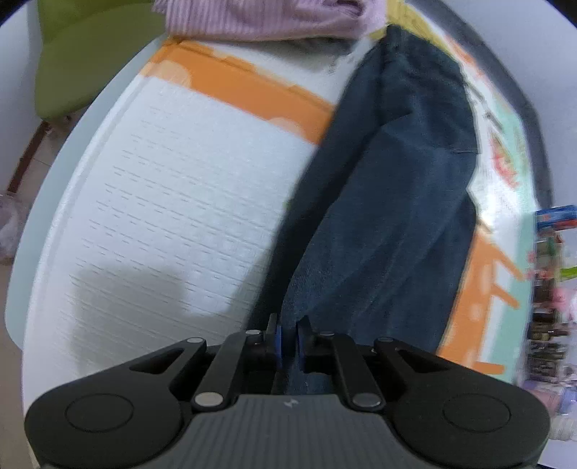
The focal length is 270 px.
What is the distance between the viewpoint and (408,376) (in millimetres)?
64

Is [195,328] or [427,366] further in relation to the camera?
[195,328]

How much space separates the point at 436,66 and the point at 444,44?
379 mm

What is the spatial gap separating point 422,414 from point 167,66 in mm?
332

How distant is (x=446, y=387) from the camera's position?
5.7 cm

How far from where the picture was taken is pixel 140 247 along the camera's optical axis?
203 mm

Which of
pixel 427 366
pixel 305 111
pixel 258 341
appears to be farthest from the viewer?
pixel 305 111

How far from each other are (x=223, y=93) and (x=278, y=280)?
19.7cm

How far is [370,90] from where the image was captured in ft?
0.956

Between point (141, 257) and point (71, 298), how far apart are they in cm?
7.7

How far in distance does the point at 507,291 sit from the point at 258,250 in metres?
0.539

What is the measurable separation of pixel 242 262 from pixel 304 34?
25.6 centimetres

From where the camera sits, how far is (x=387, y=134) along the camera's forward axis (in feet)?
0.819

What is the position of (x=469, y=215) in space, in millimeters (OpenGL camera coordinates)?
(250, 45, -320)

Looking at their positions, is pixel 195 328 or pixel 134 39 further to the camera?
pixel 134 39

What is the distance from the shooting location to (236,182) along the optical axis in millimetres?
241

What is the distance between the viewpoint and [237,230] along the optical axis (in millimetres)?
238

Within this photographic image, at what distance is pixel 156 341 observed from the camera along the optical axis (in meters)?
0.197

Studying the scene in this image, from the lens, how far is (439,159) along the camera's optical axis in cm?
26.9

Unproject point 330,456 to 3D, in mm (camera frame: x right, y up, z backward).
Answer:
(8, -40, -40)

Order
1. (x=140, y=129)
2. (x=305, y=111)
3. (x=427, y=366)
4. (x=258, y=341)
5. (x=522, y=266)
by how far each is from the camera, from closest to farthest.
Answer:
(x=427, y=366), (x=258, y=341), (x=140, y=129), (x=305, y=111), (x=522, y=266)

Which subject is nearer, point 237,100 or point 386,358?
point 386,358

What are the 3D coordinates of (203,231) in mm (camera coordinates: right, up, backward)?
(-76, 14, -226)
